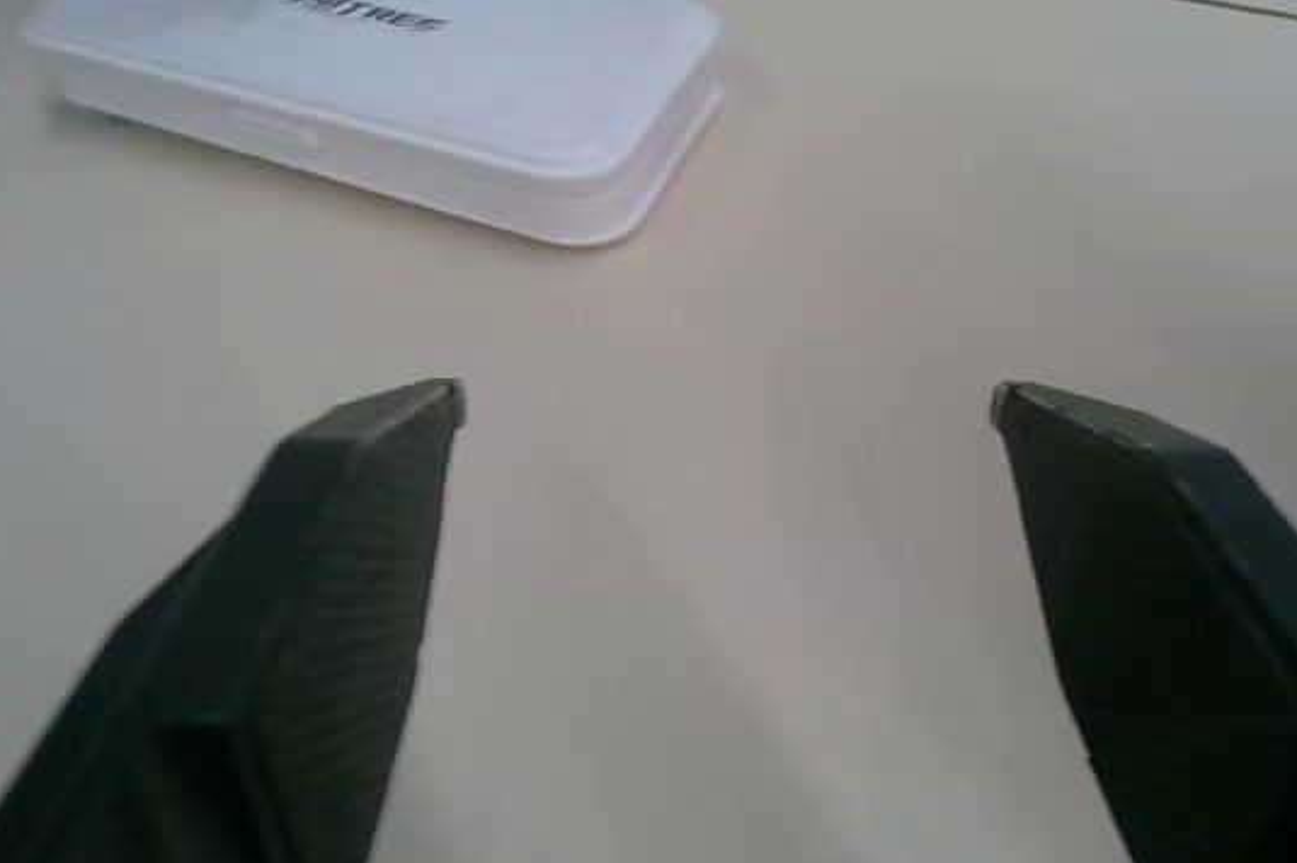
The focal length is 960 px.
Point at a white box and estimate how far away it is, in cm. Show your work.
Pixel: (391, 30)
Edges: (44, 7), (696, 133)
Apparent span = √((696 − 44)² + (133 − 7)²) = 664 px
Physical span ≈ 18.0 cm
Depth = focal length × physical span ÷ apparent span = 960 × 18.0 ÷ 664 = 26.0 cm
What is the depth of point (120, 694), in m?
0.057
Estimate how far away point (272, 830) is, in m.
0.058
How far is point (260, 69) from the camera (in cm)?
23.3
